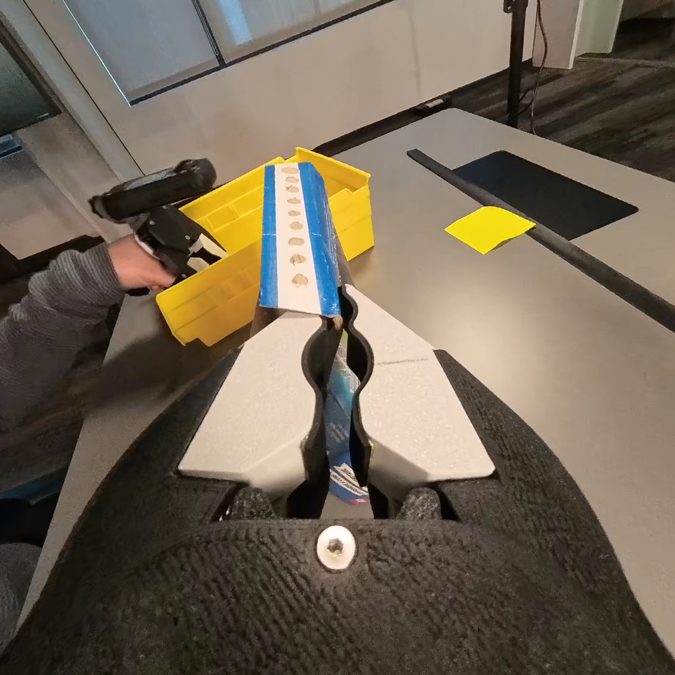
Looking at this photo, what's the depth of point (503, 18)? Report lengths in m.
Close to 2.449 m.
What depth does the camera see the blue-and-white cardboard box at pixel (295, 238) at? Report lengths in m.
The depth is 0.135 m.
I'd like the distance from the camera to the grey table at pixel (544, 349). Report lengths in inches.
About 11.7 in from the camera.
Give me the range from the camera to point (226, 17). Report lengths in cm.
209.0 cm from the camera.
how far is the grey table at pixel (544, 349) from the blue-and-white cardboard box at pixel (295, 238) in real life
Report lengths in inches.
~10.4 in
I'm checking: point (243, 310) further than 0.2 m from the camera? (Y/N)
Y
